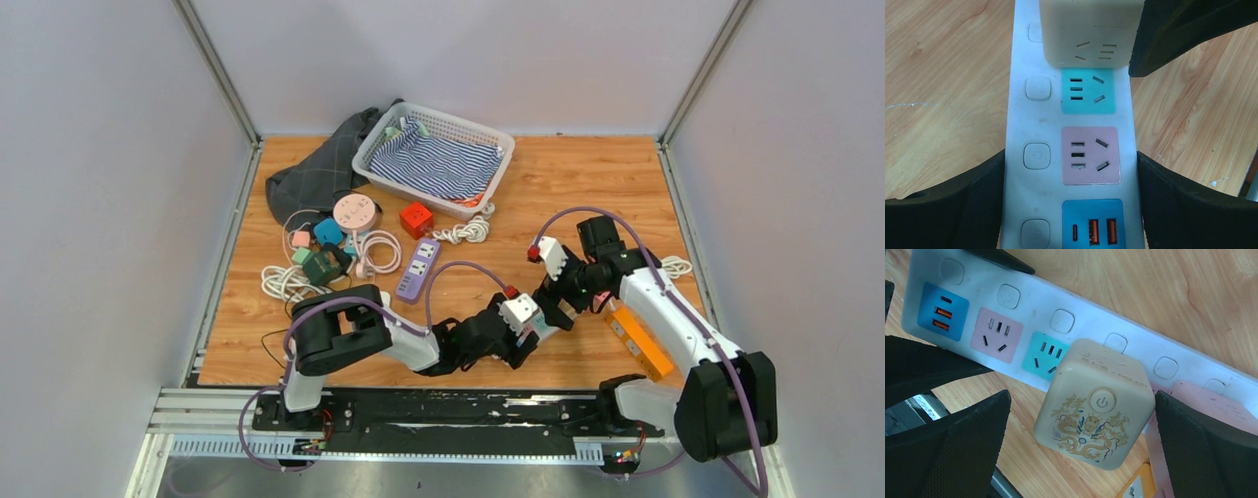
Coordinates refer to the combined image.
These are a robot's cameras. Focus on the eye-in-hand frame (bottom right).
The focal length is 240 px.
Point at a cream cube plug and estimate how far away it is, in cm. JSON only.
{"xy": [1094, 404], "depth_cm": 12.6}
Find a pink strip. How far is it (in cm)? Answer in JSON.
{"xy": [1214, 409], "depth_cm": 14.3}
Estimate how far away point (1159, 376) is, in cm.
17.9
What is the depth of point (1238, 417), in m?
0.148
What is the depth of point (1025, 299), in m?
0.166
